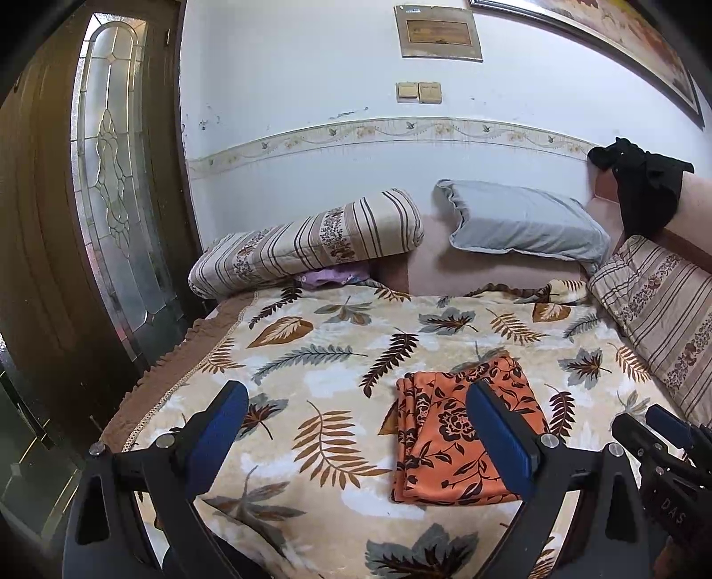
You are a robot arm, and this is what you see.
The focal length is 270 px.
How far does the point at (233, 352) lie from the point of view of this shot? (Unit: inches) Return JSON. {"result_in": 24.3}
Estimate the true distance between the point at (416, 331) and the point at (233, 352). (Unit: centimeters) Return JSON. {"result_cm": 45.2}
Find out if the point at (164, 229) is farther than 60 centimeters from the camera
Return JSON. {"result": true}
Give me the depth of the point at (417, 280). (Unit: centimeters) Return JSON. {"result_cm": 81.3}
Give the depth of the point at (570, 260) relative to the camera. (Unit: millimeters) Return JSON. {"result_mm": 665}
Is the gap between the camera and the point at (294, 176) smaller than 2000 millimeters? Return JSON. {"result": true}
